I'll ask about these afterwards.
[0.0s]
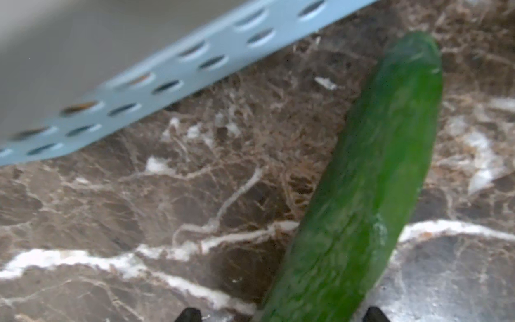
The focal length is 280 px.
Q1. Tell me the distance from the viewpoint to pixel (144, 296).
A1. around 4.6 inches

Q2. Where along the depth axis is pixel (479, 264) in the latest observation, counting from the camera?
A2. around 3.6 inches

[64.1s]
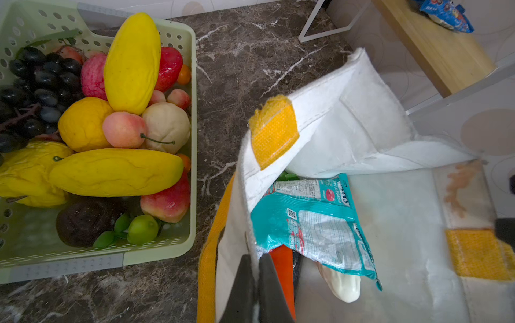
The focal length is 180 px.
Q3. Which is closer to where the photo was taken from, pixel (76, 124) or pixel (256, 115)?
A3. pixel (256, 115)

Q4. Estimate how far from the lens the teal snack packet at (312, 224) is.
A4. around 7.9 inches

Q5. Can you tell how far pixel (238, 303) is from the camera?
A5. around 2.4 inches

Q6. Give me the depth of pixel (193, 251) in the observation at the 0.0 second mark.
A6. around 4.3 inches

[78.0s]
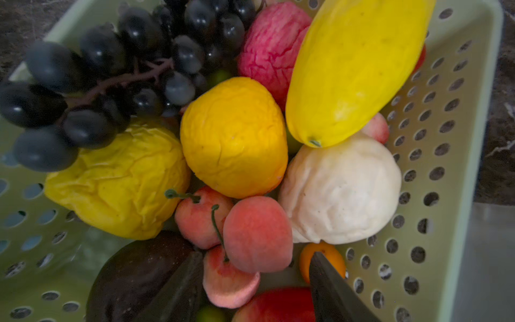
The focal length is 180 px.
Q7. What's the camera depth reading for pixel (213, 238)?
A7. around 4.5 inches

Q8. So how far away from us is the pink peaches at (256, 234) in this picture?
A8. around 3.6 inches

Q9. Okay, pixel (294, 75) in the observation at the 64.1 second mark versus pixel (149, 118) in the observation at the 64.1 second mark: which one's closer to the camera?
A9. pixel (149, 118) in the observation at the 64.1 second mark

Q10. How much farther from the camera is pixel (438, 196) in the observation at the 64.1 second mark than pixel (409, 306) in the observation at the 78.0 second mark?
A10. 2.7 inches

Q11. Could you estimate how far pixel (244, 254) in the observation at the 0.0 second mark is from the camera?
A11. around 4.2 inches

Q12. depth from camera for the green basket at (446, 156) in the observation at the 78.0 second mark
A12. around 4.0 inches

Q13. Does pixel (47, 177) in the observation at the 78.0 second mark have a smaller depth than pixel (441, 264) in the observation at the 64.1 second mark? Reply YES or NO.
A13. YES

